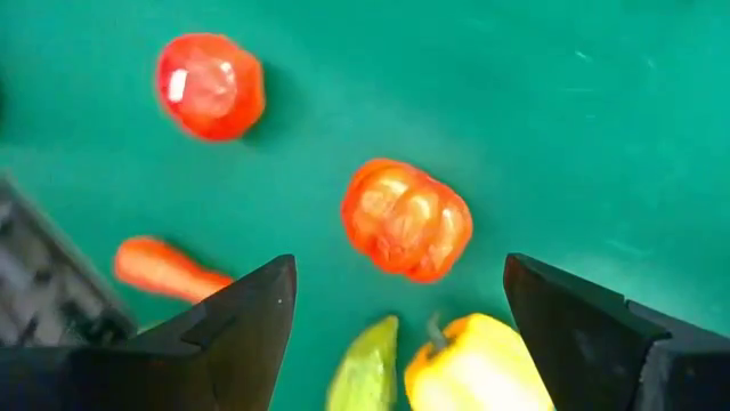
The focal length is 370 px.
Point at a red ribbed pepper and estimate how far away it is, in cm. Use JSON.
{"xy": [406, 219], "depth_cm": 20.4}
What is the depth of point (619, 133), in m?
0.231
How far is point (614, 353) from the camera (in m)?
0.066
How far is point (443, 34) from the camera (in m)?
0.266
